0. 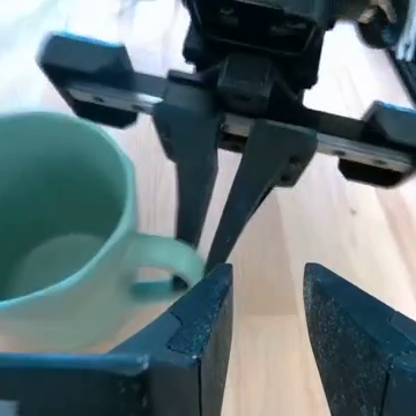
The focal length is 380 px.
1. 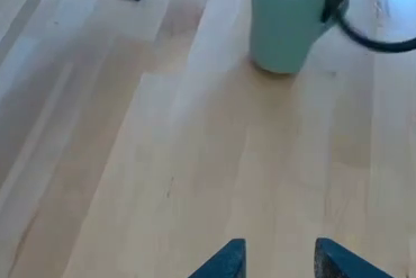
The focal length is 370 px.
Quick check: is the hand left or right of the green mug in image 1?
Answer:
left
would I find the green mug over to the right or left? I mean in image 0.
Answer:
left
